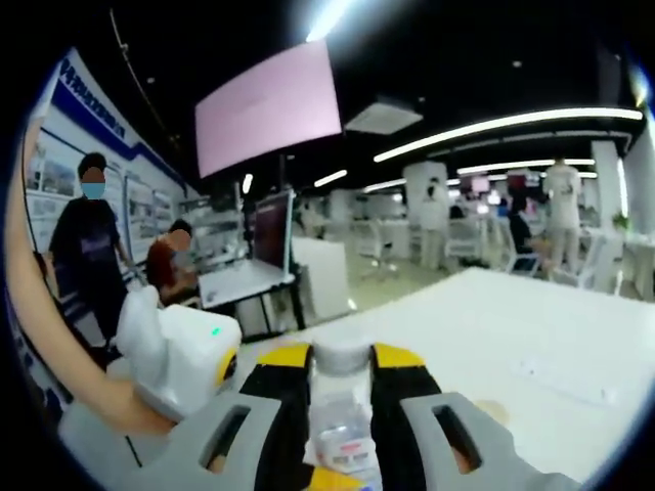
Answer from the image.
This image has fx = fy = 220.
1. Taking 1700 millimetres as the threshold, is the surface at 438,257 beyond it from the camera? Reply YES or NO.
YES
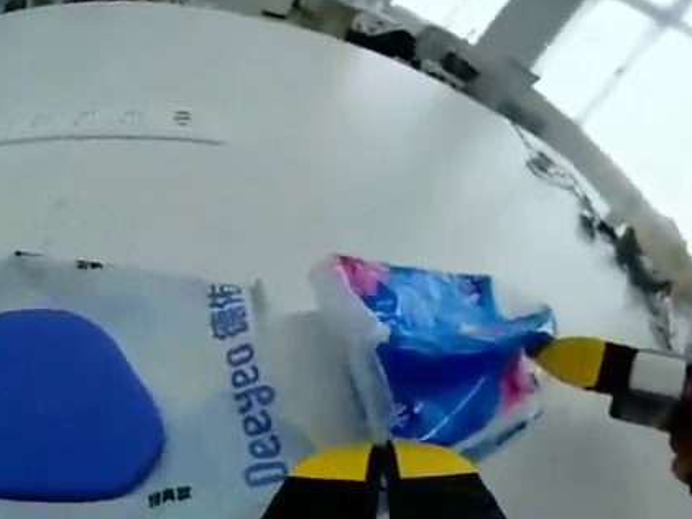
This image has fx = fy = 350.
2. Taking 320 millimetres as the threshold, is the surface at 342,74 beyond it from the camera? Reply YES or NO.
YES
